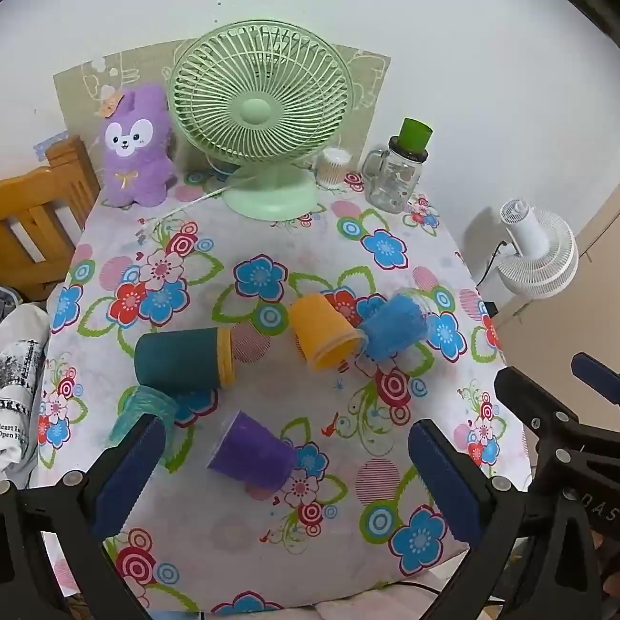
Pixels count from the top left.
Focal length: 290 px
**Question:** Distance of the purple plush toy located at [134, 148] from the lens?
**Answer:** 36.3 centimetres

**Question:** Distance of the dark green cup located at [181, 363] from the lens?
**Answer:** 29.1 centimetres

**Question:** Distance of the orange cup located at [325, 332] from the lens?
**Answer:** 30.9 centimetres

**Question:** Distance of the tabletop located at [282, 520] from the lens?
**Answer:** 27.5 centimetres

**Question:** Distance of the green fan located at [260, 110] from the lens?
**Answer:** 25.2 centimetres

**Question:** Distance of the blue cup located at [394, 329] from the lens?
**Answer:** 33.1 centimetres

